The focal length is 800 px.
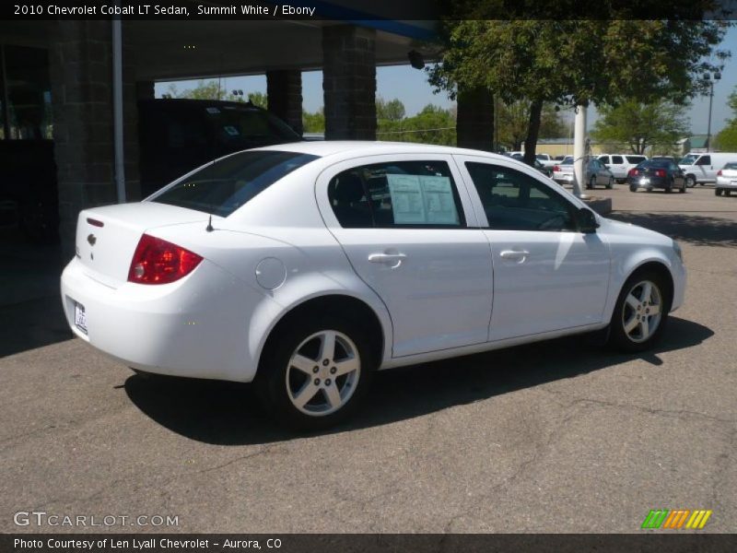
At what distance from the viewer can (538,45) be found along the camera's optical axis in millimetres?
12906

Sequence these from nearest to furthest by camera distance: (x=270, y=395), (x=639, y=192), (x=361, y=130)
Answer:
(x=270, y=395), (x=361, y=130), (x=639, y=192)

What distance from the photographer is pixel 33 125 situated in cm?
1636

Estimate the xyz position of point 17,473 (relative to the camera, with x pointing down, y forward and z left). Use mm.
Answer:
(996, 4051, 1781)

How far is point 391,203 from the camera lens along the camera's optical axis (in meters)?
4.95

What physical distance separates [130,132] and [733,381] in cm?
726

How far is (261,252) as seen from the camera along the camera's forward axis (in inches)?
169

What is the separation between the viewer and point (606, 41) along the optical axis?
12.4 metres

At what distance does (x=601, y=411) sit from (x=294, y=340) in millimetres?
2030

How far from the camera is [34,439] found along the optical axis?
4.51 meters

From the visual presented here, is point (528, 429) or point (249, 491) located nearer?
point (249, 491)

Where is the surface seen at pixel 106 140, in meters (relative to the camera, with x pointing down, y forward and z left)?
(-1.61, 9.47, 3.10)

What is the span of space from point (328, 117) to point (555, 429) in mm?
9572

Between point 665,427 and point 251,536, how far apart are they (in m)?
2.64

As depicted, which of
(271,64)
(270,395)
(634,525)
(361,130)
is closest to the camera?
(634,525)

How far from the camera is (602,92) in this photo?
12.9m

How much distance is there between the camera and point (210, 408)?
16.4 feet

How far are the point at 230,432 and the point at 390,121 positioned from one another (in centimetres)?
7282

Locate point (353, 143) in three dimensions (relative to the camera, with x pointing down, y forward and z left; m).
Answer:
(-0.89, 5.32, 0.10)

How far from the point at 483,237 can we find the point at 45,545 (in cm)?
311

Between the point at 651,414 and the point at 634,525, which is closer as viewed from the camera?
the point at 634,525

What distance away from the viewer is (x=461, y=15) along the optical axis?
549 inches

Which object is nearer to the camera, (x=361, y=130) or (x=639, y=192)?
(x=361, y=130)
